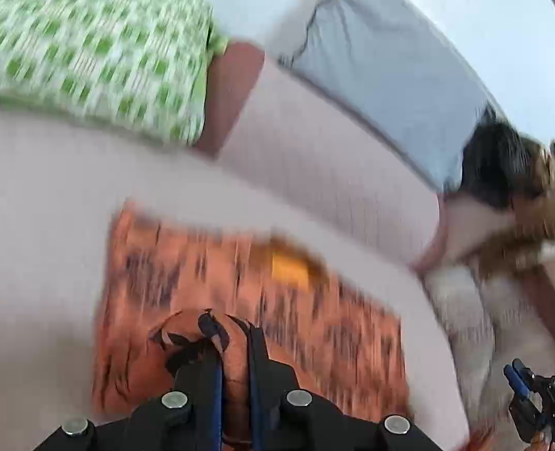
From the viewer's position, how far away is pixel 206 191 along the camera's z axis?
0.51 meters

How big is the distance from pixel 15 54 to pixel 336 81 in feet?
2.15

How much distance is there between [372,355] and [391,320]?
0.377ft

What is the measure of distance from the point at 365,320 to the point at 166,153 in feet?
1.46

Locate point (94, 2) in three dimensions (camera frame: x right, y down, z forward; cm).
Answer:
(-26.9, -37.0, 35.7)

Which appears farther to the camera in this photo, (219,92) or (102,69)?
(219,92)

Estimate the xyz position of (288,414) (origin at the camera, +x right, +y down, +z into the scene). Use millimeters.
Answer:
(4, 46, 68)

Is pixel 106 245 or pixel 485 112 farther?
pixel 485 112

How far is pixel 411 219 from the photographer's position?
0.80m

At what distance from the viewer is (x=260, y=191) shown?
640 millimetres

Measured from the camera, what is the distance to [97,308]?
25.5 centimetres

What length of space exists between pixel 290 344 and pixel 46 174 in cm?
36.9

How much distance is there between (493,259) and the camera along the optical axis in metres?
0.79

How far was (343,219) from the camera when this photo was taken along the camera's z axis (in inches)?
29.37

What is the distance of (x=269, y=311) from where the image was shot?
377 millimetres

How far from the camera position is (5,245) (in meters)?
0.23

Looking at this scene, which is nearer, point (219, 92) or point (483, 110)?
point (219, 92)
